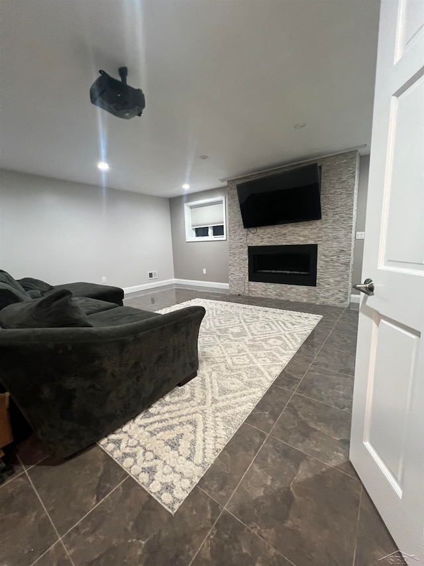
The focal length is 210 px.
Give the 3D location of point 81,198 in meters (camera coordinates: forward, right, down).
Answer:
(4.53, -2.77, -1.79)

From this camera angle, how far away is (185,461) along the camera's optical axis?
1131mm

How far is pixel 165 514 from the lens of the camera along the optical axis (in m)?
0.91

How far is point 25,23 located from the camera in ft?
4.33

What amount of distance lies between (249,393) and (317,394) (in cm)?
51

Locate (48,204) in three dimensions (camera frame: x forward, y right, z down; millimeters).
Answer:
(4066, -3113, -1484)

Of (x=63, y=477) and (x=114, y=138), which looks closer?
(x=63, y=477)

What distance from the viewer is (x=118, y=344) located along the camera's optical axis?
1155 mm

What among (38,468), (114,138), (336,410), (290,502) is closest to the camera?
(290,502)

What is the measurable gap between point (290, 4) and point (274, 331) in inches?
107

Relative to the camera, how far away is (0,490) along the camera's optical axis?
1031 mm

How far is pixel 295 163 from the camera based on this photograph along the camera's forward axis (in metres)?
3.80

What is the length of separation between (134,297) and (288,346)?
11.9 ft

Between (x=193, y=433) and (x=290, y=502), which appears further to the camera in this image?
(x=193, y=433)

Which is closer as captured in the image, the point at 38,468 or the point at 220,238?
the point at 38,468

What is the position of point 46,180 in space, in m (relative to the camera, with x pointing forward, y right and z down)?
(4.03, -3.11, -1.93)

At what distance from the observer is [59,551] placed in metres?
0.81

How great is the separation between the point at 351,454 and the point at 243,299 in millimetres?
3330

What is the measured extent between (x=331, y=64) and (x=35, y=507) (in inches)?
131

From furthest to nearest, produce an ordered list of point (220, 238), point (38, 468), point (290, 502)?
point (220, 238)
point (38, 468)
point (290, 502)

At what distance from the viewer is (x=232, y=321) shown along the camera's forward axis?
123 inches

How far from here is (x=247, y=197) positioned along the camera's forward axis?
4.20 m

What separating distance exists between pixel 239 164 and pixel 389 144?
3.41 meters
